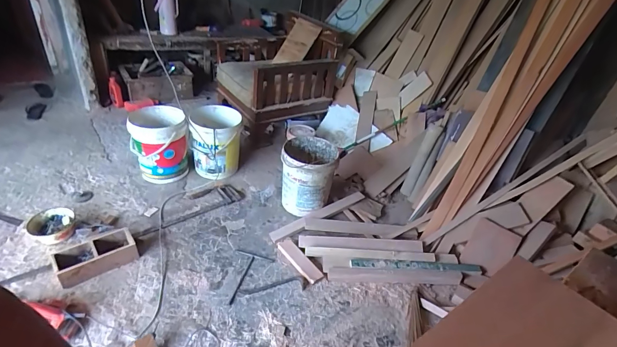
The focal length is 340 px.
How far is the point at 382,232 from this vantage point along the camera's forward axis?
1.827m

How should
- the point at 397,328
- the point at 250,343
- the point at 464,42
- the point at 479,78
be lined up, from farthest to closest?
the point at 464,42
the point at 479,78
the point at 397,328
the point at 250,343

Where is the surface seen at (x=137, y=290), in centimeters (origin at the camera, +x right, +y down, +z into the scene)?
(-71.2, 48.8, 140.9)

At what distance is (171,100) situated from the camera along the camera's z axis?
8.282ft

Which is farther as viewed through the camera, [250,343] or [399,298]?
[399,298]

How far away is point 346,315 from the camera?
1439mm

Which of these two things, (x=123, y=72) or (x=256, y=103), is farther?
(x=123, y=72)

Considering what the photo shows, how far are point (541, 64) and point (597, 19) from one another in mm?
292

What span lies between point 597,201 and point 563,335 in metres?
1.578

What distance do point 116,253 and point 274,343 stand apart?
78.3 cm

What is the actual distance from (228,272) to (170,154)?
0.758 metres

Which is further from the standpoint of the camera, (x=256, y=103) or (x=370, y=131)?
(x=370, y=131)

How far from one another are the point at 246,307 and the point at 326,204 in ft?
2.462

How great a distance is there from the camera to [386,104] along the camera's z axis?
254.7cm

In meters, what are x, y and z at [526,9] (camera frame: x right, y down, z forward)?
(1.236, -0.929, 1.914)

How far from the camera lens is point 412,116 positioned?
2350mm

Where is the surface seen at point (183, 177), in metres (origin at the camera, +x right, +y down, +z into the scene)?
(-0.742, 0.025, 2.003)

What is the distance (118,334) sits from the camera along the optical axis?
1.250 meters

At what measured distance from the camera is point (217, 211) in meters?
1.842

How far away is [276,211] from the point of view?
1885 millimetres

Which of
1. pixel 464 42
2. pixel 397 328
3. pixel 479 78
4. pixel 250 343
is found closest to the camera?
pixel 250 343

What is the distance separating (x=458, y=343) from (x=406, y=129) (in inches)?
76.44

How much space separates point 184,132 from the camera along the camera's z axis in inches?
72.48
